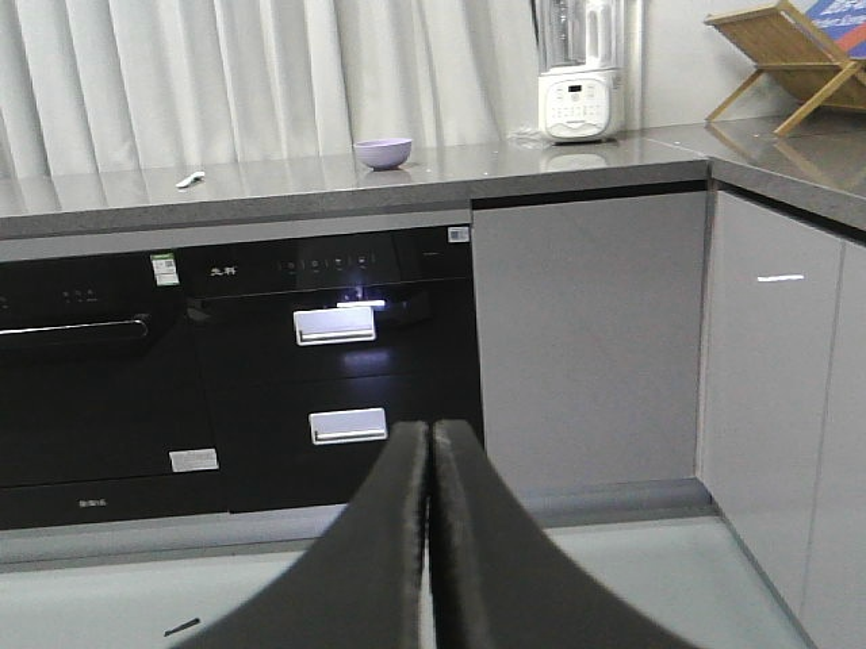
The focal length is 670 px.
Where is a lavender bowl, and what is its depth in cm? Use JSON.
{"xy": [382, 152], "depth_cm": 146.0}
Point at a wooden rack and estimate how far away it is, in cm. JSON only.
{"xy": [785, 56], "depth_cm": 154.9}
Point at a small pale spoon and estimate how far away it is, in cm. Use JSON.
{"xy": [191, 180], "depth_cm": 153.1}
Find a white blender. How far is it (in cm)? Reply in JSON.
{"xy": [582, 75], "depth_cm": 157.7}
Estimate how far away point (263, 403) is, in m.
1.446
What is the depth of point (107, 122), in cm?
186.4
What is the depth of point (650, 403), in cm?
142.7
